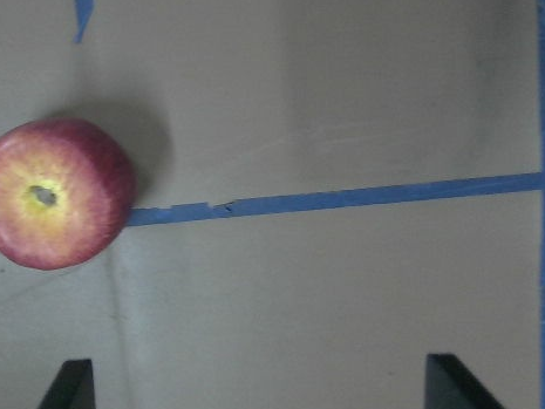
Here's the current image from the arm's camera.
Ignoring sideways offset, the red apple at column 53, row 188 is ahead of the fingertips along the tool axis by 9.3 cm.
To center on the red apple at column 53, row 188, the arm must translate left.
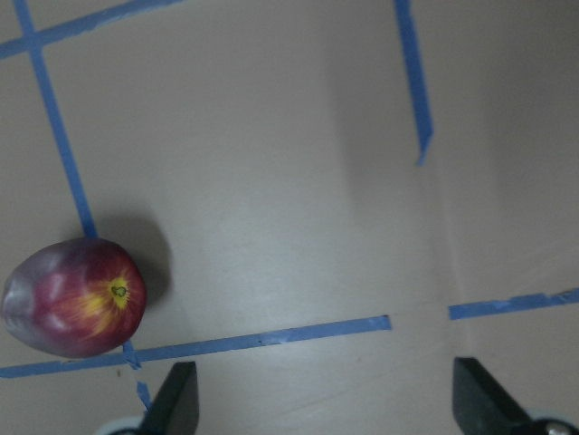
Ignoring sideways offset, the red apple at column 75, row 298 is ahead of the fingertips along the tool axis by 8.5 cm.
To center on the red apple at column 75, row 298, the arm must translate left.
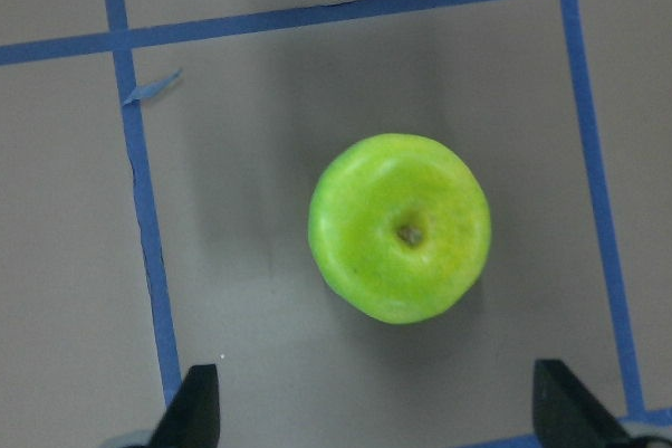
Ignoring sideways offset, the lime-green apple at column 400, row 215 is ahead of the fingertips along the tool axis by 6.0 cm.
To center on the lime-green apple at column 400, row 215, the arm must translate right.
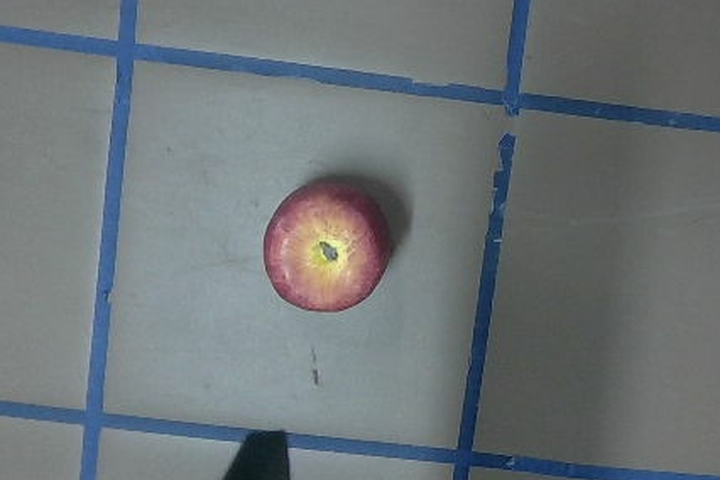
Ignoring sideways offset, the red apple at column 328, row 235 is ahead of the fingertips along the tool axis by 27.5 cm.
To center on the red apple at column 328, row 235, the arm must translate left.
